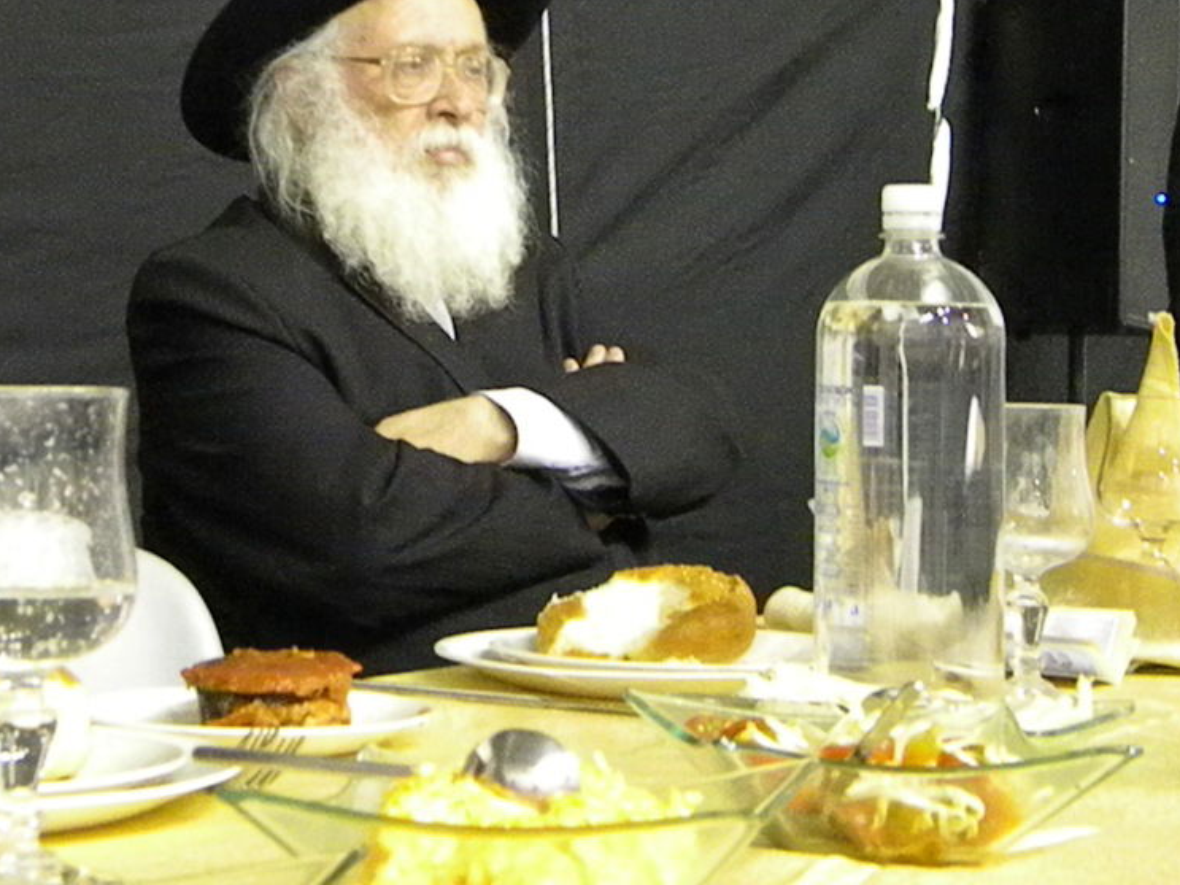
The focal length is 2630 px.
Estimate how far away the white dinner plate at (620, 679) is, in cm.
147.5
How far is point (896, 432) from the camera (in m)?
1.30
